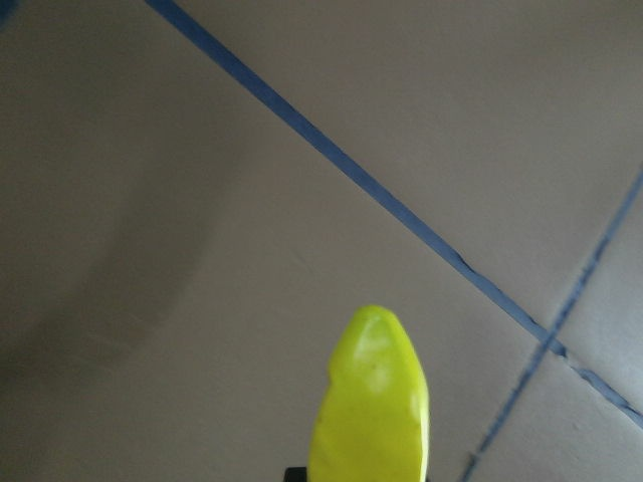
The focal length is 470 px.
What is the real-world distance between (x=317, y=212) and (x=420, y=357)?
131mm

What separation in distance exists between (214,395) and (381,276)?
0.424ft

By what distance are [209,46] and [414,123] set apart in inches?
5.30

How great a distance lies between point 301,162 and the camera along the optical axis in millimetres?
282

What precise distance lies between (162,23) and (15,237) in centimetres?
13.4

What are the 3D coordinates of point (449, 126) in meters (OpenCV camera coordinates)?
(0.086, -0.079, 0.314)

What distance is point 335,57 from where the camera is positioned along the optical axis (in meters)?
0.280

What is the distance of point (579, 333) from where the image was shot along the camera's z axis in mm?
385

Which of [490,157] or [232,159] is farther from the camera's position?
[490,157]

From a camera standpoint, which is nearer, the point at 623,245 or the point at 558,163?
the point at 558,163

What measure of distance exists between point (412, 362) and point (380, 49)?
0.217 metres

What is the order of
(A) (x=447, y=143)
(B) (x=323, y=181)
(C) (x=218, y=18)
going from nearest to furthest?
(C) (x=218, y=18) < (B) (x=323, y=181) < (A) (x=447, y=143)

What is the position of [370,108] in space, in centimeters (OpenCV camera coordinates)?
(3.0, -8.4, 29.3)

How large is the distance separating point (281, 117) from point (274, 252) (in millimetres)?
80

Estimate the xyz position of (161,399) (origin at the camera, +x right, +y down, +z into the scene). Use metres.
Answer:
(-0.094, 0.091, 0.274)

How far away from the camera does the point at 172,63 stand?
0.250 meters

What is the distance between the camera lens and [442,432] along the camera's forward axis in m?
0.348

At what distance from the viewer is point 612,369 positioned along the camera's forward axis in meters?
0.405

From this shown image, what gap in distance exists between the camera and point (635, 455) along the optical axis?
0.433 metres

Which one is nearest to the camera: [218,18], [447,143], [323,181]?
[218,18]

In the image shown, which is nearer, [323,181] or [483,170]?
[323,181]

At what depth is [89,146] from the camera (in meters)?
0.242

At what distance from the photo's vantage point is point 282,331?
29.4 centimetres
